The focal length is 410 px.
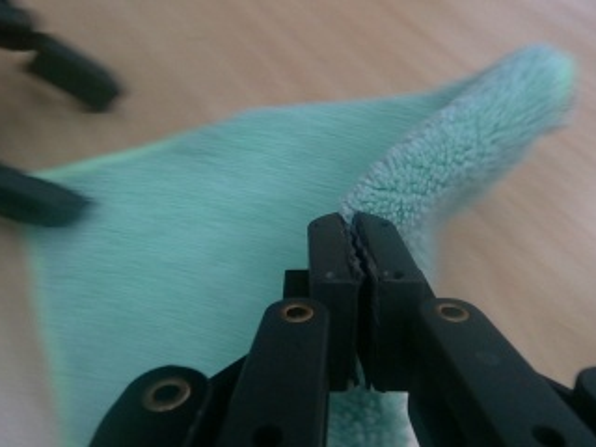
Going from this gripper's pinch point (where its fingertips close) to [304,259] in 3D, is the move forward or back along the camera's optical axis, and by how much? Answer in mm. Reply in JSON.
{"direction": "forward", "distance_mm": 72}

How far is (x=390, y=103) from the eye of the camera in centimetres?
22.9

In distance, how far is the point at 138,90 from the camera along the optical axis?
227 millimetres

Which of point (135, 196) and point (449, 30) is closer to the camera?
point (135, 196)

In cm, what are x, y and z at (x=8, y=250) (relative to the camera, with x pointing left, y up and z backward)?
(12.6, -1.2, -17.9)

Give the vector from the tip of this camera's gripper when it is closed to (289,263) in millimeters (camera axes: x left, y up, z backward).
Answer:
(16, -9, -70)

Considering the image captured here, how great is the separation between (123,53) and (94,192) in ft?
0.32

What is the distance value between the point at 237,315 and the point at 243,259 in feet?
0.08

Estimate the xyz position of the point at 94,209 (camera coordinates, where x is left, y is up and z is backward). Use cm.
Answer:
(9.5, 0.7, -19.1)

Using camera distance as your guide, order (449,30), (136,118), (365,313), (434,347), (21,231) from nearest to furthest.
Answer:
(434,347), (365,313), (21,231), (136,118), (449,30)

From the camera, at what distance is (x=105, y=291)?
17.3 centimetres

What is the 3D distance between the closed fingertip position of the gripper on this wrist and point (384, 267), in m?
0.03

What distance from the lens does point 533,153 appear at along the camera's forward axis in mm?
219

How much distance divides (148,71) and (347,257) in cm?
19.6

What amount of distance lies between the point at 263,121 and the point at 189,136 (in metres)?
0.04

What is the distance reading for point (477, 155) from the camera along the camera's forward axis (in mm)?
168

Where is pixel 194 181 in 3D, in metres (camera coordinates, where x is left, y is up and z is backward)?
(0.050, 0.021, -0.200)

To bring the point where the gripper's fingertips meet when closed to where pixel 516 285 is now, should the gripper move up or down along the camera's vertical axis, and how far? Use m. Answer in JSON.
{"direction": "down", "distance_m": 0.020}

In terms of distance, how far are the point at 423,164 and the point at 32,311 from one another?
0.17 meters

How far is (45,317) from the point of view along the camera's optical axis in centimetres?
16.7

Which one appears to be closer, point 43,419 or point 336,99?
point 43,419

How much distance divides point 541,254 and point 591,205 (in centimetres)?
4.6

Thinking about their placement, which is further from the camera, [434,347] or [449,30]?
[449,30]

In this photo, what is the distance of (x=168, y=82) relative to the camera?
0.23 meters

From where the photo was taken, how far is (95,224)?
0.19m

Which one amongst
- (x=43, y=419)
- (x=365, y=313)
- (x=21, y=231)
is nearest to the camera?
(x=365, y=313)

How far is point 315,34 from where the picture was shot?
25.5 cm
